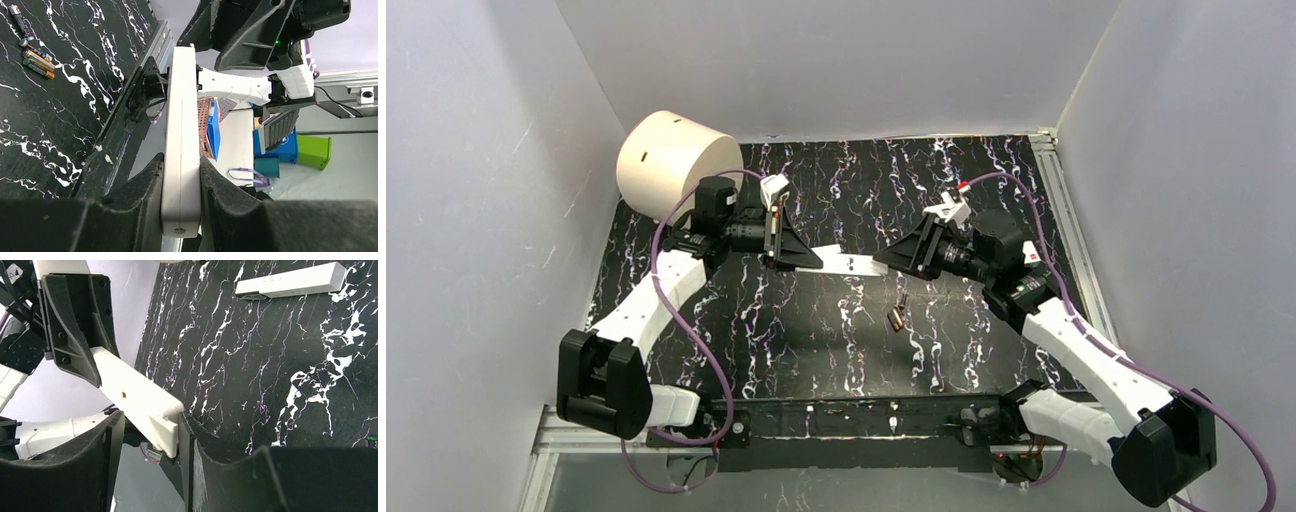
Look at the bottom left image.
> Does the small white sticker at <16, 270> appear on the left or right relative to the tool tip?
left
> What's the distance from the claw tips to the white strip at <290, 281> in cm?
28.8
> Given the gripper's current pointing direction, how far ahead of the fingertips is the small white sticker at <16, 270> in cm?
19.9
